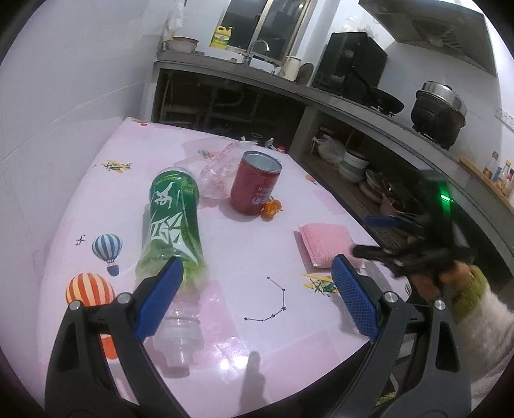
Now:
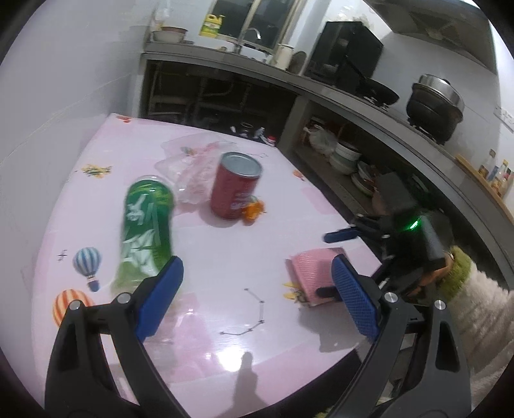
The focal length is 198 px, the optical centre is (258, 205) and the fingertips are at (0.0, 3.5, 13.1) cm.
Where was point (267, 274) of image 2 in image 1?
[287, 265]
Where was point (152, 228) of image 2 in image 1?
[181, 211]
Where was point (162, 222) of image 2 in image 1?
[189, 208]
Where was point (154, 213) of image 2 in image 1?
[181, 200]
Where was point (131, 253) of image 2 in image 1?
[160, 232]
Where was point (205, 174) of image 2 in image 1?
[226, 171]
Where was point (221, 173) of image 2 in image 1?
[243, 169]
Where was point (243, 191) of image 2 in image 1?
[264, 186]
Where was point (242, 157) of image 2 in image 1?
[262, 155]
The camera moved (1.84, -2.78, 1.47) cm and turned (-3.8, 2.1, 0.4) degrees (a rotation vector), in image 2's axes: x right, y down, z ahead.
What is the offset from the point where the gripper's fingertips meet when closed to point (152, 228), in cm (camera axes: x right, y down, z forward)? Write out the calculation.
Match in image 1: (181, 211)
Lens distortion: noticeable, but triangulation still works here
With the camera's turn undone = (181, 211) rotated by (3.8, -2.1, -0.4) degrees = (173, 198)
Disparity in y = 198 − 228 = -30 px
Pixels from centre = 198 − 205 = -7 px
Depth = (focal length × move down − pixels from centre × move ahead) ÷ disparity = (198 × (-2.78) − (-7) × 1.47) ÷ (-30) = (-550.44 − (-10.29)) ÷ (-30) = -540.15 ÷ (-30) = 18.0 cm
Right of the camera ≈ -10.8 cm
Down from the camera ≈ 2.3 cm
From the fingertips = (right, down, depth) − fingertips = (-10.8, 2.3, 18.0) − (0.0, 3.5, 13.1) = (-10.8, -1.2, 4.9) cm
Between the fingers? no
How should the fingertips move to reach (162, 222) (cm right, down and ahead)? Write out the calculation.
Match in image 1: (189, 208)
Lens distortion: small
With the camera's turn undone = (189, 208) rotated by (3.8, -2.1, -0.4) degrees = (181, 195)
Disparity in y = 195 − 222 = -27 px
Pixels from centre = 195 − 205 = -10 px
Depth = (focal length × move down − pixels from centre × move ahead) ÷ disparity = (198 × (-2.78) − (-10) × 1.47) ÷ (-27) = (-550.44 − (-14.7)) ÷ (-27) = -535.74 ÷ (-27) = 19.8 cm
Right of the camera ≈ -10.6 cm
Down from the camera ≈ 1.9 cm
From the fingertips = (right, down, depth) − fingertips = (-10.6, 1.9, 19.8) − (0.0, 3.5, 13.1) = (-10.6, -1.6, 6.7) cm
Between the fingers? no
